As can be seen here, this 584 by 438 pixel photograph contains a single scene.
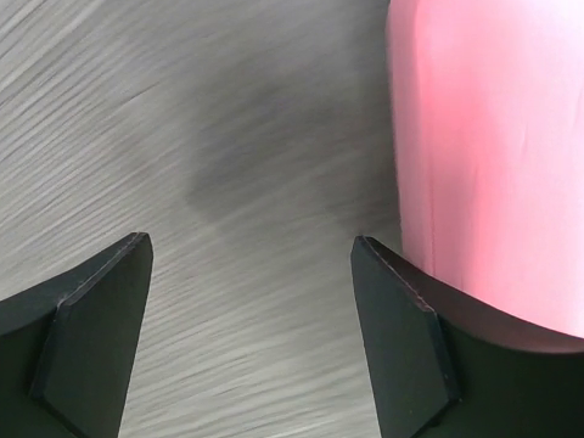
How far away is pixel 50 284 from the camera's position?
0.097 metres

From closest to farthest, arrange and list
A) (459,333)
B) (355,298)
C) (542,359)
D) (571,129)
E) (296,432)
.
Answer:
(542,359) < (459,333) < (571,129) < (355,298) < (296,432)

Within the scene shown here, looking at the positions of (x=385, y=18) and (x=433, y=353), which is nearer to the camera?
(x=433, y=353)

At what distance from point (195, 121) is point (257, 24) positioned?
37 millimetres

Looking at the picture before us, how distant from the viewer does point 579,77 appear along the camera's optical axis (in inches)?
4.96

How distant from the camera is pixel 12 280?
0.192 m

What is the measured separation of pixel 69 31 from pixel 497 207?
0.148 metres

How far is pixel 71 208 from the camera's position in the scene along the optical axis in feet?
0.577

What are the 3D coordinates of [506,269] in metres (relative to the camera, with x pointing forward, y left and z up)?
(0.145, -0.063, -0.015)

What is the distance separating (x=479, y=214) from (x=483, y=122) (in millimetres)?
27

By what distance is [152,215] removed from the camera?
0.170 m

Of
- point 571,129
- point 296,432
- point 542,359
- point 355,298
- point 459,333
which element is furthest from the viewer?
point 296,432

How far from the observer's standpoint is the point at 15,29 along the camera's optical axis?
157 mm

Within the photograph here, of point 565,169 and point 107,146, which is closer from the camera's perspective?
point 565,169

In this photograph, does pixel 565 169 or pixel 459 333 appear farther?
pixel 565 169

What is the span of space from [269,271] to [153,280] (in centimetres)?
4.6

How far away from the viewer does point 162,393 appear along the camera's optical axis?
0.195 metres

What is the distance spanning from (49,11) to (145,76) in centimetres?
4.1

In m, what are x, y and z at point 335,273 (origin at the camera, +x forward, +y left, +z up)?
(0.163, -0.014, -0.018)

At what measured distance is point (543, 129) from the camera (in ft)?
0.432

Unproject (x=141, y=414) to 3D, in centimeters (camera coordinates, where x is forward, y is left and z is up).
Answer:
(20.1, 6.4, -8.2)

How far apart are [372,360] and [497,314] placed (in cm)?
4.6

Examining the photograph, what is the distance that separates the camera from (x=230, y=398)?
0.189 m
